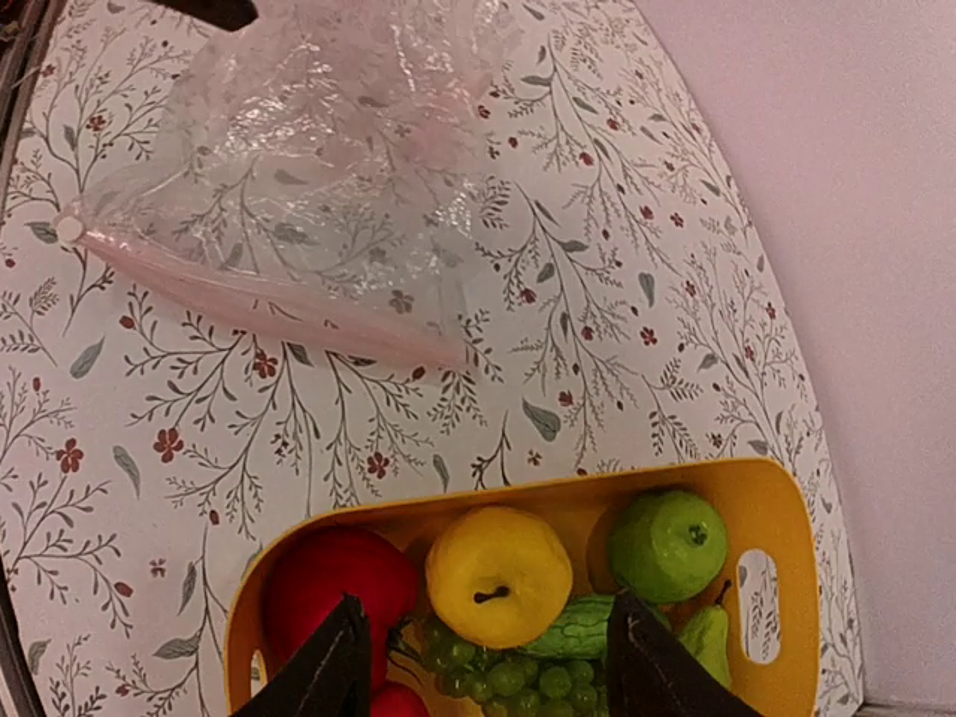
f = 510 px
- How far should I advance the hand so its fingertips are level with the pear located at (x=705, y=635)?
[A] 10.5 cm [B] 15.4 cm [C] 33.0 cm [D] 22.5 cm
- [A] 10.5 cm
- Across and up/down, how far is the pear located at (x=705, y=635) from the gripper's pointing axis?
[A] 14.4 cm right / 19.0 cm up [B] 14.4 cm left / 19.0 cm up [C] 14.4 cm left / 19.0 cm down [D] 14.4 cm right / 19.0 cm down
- [D] 14.4 cm right / 19.0 cm down
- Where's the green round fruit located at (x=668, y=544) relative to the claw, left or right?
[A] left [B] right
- [B] right
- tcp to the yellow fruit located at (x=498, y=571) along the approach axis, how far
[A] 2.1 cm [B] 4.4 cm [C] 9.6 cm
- [C] 9.6 cm
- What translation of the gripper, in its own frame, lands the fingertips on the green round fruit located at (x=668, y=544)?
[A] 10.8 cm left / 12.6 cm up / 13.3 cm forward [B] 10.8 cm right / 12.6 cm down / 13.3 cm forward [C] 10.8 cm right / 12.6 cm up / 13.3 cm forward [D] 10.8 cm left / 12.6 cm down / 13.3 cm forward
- [B] 10.8 cm right / 12.6 cm down / 13.3 cm forward
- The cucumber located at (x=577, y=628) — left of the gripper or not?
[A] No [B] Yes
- [A] No
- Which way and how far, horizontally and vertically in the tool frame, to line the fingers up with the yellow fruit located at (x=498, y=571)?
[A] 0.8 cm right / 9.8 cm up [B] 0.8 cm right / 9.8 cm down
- [B] 0.8 cm right / 9.8 cm down
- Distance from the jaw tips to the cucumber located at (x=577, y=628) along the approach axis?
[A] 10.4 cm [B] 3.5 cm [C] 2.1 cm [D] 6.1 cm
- [A] 10.4 cm
